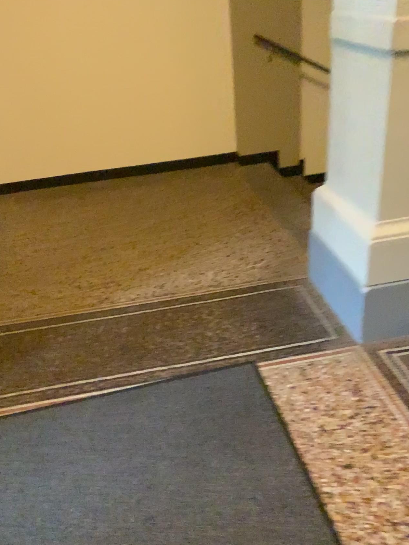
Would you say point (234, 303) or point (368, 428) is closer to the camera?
point (368, 428)

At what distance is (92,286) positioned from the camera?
9.67ft

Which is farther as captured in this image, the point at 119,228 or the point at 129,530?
the point at 119,228

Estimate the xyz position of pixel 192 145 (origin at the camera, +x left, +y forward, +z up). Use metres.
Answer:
(0.10, 4.59, 1.12)

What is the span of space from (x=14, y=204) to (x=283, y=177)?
2.19 meters

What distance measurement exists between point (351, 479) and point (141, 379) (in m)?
0.94

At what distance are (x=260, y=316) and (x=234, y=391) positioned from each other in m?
0.54

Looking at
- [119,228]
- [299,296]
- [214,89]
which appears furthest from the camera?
[214,89]

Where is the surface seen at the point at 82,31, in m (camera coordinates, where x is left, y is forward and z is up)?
(0.93, 4.02, 1.85)

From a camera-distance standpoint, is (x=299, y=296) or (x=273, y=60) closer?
(x=299, y=296)

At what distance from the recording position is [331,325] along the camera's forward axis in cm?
239

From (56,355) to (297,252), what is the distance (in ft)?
4.90

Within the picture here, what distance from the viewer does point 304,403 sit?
1977mm

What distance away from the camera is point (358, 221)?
7.23 ft

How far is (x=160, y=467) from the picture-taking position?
1775 mm

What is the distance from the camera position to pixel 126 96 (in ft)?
14.1

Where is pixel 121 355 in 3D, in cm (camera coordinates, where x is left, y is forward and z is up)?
(38, 236, -38)

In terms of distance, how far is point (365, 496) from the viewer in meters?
1.60

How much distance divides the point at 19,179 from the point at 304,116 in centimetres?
253

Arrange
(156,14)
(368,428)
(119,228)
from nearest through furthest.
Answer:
(368,428) < (119,228) < (156,14)

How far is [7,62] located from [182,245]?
6.93 feet

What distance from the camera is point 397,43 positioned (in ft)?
5.79

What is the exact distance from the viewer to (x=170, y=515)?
1610 millimetres
